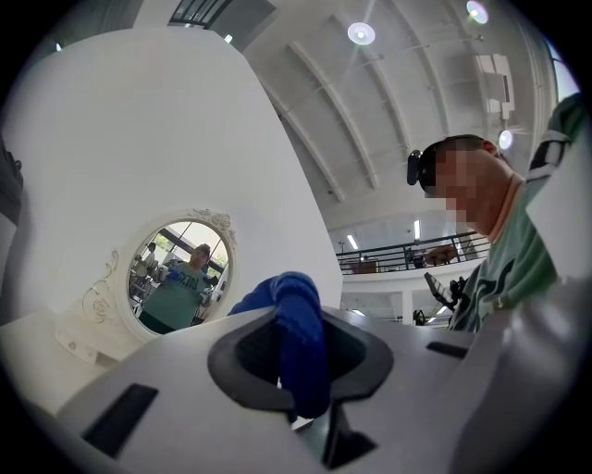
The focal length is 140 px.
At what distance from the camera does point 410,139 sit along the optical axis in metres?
3.425

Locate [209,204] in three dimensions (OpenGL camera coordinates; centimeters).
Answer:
(-46.2, 16.8, -67.1)

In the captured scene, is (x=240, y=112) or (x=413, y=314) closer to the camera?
(x=240, y=112)

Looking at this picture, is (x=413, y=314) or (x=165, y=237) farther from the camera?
(x=413, y=314)

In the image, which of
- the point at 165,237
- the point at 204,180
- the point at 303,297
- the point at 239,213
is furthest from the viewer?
the point at 239,213

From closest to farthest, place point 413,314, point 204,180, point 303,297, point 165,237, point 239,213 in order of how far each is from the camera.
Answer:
point 303,297
point 165,237
point 204,180
point 239,213
point 413,314

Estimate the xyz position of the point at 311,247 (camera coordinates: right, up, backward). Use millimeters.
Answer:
(160, -126, -1452)

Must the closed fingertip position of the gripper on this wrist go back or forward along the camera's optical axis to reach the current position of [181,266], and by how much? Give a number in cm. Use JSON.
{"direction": "forward", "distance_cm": 43.8}

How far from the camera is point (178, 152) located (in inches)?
21.65

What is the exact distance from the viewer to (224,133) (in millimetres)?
794

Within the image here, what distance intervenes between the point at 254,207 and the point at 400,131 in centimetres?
557.0

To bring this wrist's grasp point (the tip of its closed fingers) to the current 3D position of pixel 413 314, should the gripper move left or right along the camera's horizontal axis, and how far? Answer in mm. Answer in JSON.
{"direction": "right", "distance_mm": 2723}

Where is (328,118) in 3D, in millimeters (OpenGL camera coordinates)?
(1065, 3785, -3708)

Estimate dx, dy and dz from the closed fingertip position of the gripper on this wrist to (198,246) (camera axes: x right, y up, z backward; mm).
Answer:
(-502, -3, -516)

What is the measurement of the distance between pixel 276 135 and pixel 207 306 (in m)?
1.621

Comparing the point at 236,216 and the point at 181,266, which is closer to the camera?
the point at 181,266

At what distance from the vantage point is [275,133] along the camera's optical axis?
1.306 m

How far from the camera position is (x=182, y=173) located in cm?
56.7

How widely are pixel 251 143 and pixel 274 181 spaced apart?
0.371 metres

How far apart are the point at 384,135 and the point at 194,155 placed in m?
5.567

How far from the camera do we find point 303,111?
3.624 m

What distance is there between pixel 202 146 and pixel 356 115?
504.7 cm

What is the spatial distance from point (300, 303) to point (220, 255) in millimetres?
748

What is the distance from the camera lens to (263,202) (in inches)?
39.58

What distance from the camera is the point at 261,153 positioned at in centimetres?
107.8

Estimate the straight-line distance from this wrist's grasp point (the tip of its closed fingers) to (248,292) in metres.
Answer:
0.770

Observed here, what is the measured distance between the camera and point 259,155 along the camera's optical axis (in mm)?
1054
